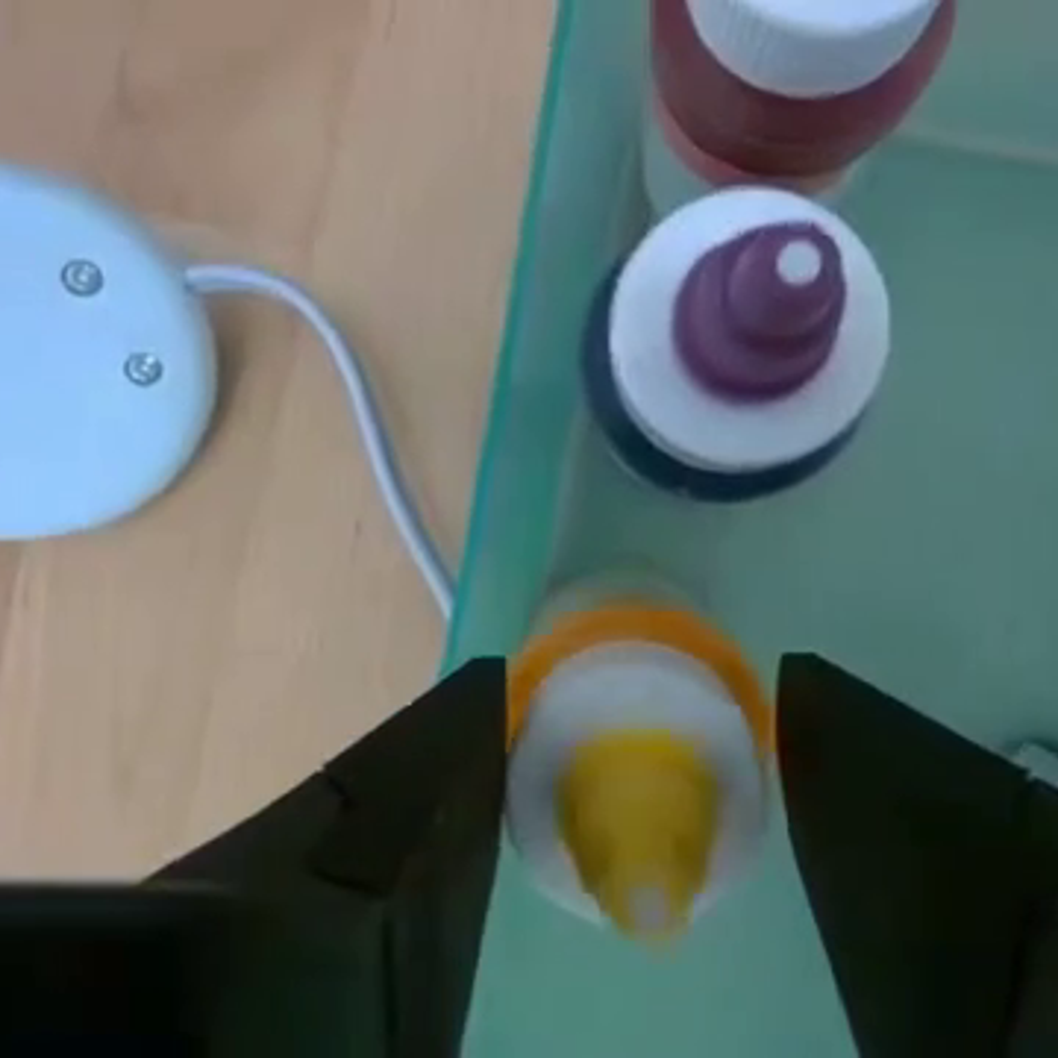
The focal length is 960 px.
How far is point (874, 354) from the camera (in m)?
0.09
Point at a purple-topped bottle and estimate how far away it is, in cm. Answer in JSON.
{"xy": [739, 327], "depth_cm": 8.5}
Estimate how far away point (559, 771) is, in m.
0.09
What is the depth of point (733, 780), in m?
0.09
